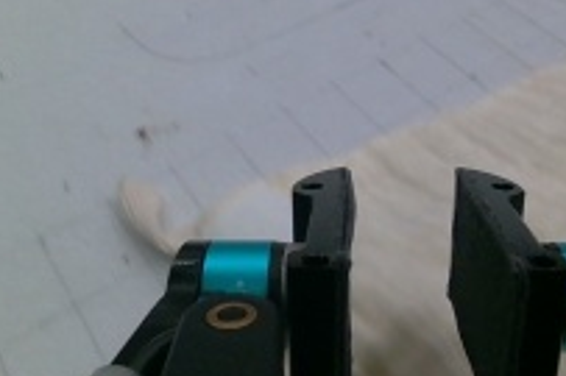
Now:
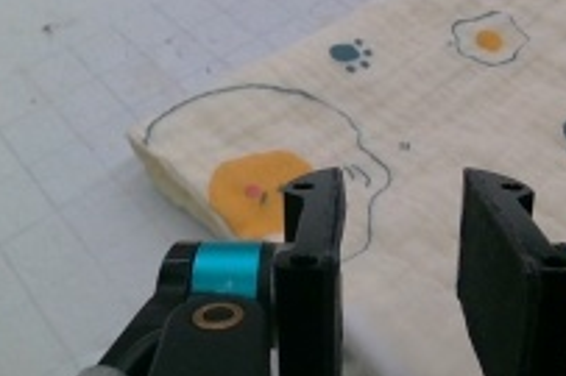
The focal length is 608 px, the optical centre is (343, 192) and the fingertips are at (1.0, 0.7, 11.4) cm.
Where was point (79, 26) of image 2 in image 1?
[185, 134]
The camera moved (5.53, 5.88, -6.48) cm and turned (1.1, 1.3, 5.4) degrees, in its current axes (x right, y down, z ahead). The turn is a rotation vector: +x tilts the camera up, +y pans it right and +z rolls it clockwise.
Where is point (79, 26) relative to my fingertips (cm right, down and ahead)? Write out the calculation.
Match in image 1: (185, 134)
Lens distortion: small
Corrected for the turn = (185, 134) rotated by (-1.1, -1.3, -5.4) degrees = (166, 161)
Shift in y = 161 - 26 = 135 px
Pixels from centre = 161 - 192 = -31 px
Depth = (focal length * move down - pixels from centre * move ahead) / shift = (608 * 5.88 - (-31) * (-6.48)) / 135 = (3575.04 - 200.88) / 135 = 3374.16 / 135 = 25.0 cm
Right of the camera ≈ -11.0 cm
Down from the camera ≈ -6.9 cm
Offset = (right, down, depth) - fingertips = (-11.0, -6.9, 25.0) - (1.0, 0.7, 11.4) = (-12.0, -7.6, 13.6) cm
Between the fingers? no
